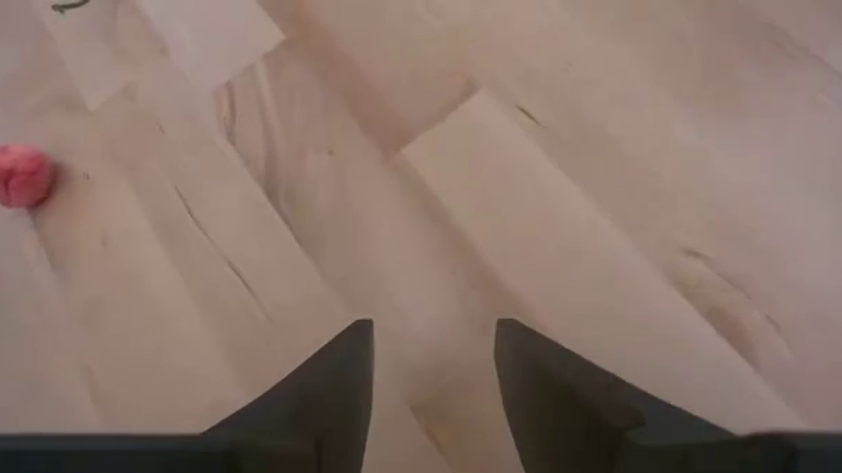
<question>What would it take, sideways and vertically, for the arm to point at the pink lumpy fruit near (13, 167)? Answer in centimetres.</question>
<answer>17.1 cm to the left, 2.4 cm up</answer>
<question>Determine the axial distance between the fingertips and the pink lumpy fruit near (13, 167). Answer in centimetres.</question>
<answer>9.3 cm</answer>
